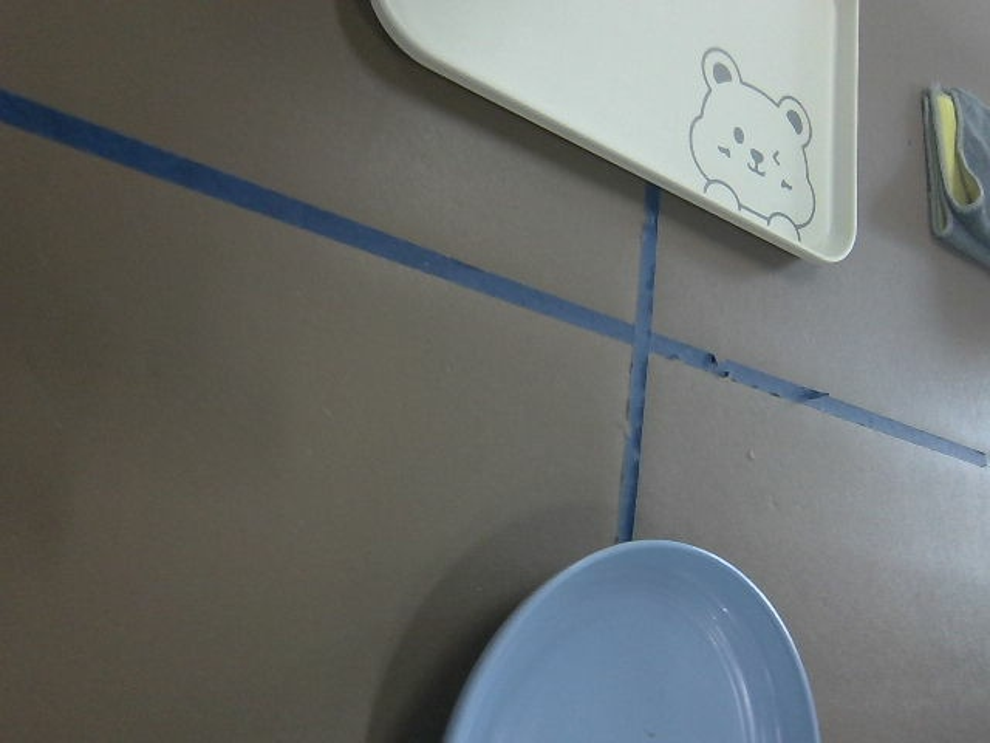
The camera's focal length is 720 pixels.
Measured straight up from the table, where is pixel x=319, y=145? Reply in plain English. Its height is 0 mm.
